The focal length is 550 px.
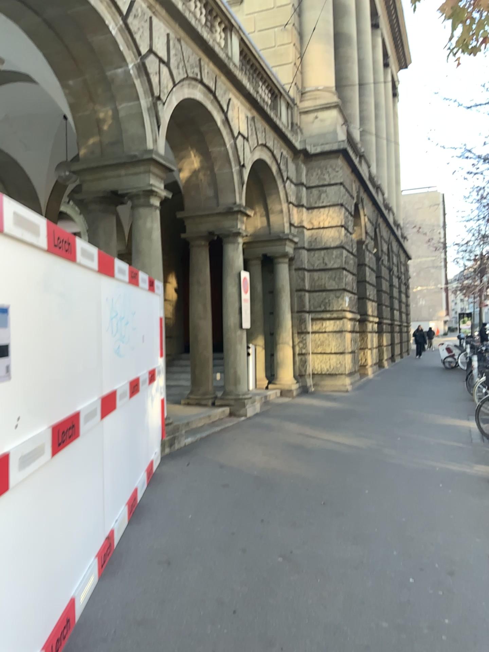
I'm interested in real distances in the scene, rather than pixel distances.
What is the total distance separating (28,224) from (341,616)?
2.54 m

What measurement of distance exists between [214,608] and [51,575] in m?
0.95

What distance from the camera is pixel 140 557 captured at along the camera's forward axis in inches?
144

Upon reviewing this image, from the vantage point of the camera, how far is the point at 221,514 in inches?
174

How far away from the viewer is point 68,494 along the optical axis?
113 inches

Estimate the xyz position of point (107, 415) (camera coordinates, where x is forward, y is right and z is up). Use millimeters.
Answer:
(3775, -945, -667)

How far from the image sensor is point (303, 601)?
309 centimetres

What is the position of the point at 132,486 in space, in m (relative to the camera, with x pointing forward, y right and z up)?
(4.74, -0.97, -1.46)

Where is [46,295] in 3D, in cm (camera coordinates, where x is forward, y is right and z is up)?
(251, -91, 11)

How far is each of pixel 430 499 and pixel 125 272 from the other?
3.30m

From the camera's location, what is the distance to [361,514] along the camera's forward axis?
440 cm

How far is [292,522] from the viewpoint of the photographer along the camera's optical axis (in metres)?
4.26

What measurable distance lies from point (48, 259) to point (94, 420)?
126cm

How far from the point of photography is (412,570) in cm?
345

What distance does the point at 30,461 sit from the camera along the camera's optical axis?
233cm

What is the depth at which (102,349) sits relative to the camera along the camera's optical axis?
11.9 ft
